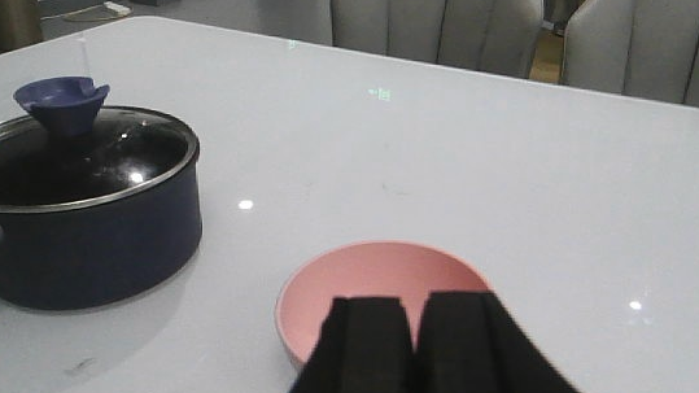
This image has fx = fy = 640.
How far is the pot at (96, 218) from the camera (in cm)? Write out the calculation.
Actual span: about 14.8 cm
Edge pixels: (95, 94), (95, 305)
Span in pixels = 305 - 94 = 211 px
Distance = focal length * actual span / span in pixels = 640 * 14.8 / 211 = 44.9 cm
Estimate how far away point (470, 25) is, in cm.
141.6
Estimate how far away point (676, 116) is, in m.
0.82
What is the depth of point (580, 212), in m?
0.60
